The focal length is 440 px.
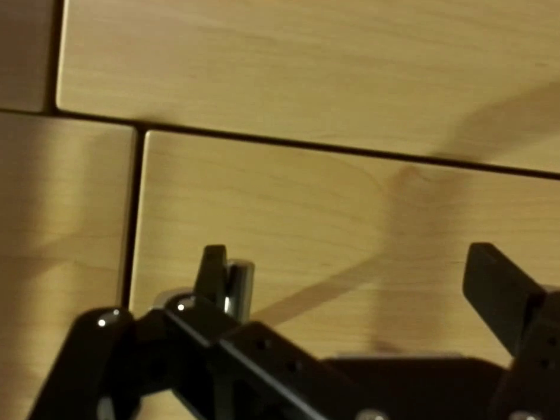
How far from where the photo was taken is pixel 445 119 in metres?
0.209

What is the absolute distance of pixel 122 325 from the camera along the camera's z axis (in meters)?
0.103

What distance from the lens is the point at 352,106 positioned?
0.202 m

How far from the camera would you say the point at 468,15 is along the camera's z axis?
8.16 inches

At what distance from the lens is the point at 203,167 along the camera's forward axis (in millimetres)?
190

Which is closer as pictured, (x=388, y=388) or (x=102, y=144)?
(x=388, y=388)

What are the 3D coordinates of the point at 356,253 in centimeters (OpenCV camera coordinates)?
(3.5, 2.0, 20.2)

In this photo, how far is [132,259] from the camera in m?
0.193

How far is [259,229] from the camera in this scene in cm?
19.3

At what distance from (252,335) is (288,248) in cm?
10.3

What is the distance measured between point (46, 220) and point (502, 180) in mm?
209

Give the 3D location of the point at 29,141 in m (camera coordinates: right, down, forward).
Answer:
(-0.104, -0.028, 0.178)

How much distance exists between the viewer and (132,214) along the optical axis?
0.190 meters

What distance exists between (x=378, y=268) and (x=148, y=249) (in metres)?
0.105

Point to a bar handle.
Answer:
(242,289)

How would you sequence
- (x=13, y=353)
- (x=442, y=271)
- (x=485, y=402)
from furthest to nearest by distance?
1. (x=442, y=271)
2. (x=13, y=353)
3. (x=485, y=402)

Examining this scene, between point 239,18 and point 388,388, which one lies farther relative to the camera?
point 239,18

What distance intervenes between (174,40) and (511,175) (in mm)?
169
